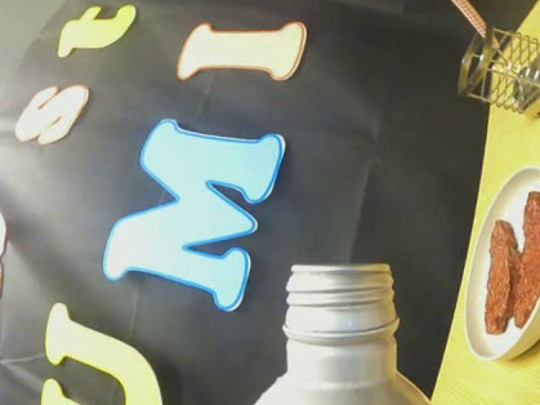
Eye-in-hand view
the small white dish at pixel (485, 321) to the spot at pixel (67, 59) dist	1.141 m
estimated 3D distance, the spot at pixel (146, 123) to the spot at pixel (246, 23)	0.326 m
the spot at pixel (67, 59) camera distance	0.980 m
